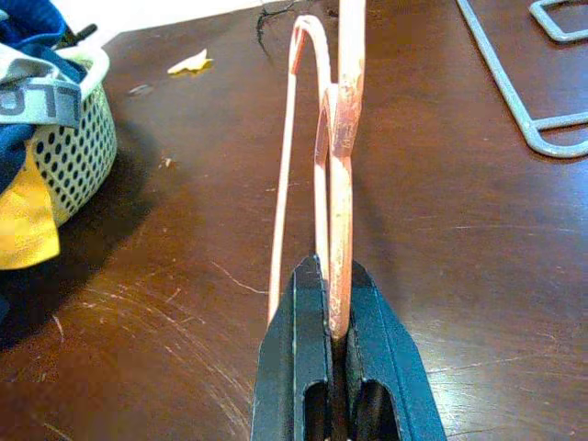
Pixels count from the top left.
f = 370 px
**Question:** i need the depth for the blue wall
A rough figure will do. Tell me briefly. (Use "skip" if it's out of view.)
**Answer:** skip

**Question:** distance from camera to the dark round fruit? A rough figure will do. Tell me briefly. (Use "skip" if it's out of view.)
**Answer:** skip

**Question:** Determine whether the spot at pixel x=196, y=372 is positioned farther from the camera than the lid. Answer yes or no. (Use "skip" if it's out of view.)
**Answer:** skip

**Question:** Give me the depth of the spot at pixel x=223, y=204. A rough figure will do. Tell me briefly.
**Answer:** Around 12 inches.

